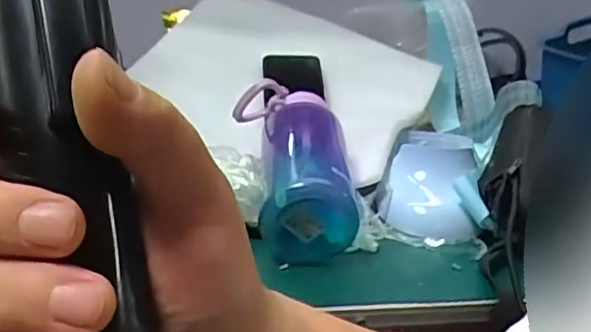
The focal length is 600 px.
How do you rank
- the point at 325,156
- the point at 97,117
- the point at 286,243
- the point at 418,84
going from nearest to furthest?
the point at 97,117 → the point at 286,243 → the point at 325,156 → the point at 418,84

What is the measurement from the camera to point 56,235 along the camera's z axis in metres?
0.149

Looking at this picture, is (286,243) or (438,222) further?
(438,222)

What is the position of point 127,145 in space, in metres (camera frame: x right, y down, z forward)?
(-0.044, -0.005, 0.158)

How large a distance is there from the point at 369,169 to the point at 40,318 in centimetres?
57.6

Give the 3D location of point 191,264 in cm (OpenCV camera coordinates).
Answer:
(-3.0, 2.9, 17.5)

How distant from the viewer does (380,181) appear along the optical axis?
2.034 ft

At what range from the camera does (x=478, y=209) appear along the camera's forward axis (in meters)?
0.599

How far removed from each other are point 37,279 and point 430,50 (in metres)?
0.737

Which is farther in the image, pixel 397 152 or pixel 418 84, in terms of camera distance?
pixel 418 84

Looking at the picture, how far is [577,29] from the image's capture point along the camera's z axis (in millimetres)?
874

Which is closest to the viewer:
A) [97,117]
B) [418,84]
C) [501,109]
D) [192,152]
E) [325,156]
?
[97,117]

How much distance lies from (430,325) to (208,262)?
1.176 ft

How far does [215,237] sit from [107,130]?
1.78 inches

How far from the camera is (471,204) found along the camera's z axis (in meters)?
0.597

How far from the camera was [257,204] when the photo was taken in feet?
1.918

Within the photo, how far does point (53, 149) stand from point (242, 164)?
44.9 cm

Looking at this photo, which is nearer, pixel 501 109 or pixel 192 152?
pixel 192 152

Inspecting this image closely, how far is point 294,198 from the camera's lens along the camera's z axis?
49.2cm

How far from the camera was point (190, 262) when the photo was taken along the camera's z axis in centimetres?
17.5

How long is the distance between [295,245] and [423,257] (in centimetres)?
12.8

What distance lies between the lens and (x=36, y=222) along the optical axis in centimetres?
14.9

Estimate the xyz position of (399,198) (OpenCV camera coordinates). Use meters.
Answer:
(0.107, 0.033, 0.613)
